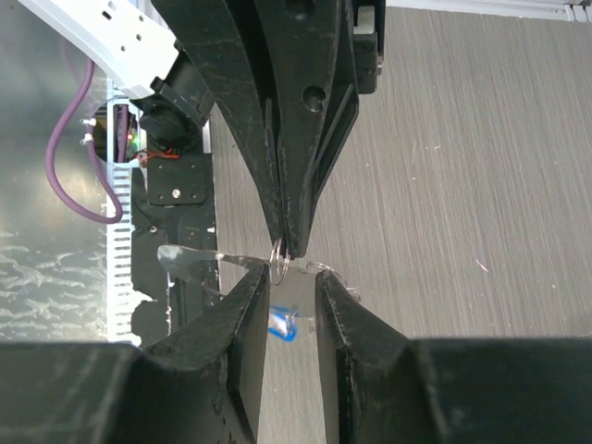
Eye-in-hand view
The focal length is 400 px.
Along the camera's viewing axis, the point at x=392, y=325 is 529 mm out.
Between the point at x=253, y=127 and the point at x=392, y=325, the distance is 444 mm.
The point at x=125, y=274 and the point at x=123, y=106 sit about 216 mm from each other.
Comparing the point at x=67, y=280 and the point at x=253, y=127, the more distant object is the point at x=67, y=280.
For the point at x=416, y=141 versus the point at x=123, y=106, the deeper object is the point at x=416, y=141.
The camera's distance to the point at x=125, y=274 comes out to 472 mm.
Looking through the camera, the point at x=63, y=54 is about 516 mm away.
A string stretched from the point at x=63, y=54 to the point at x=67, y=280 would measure 292 mm.
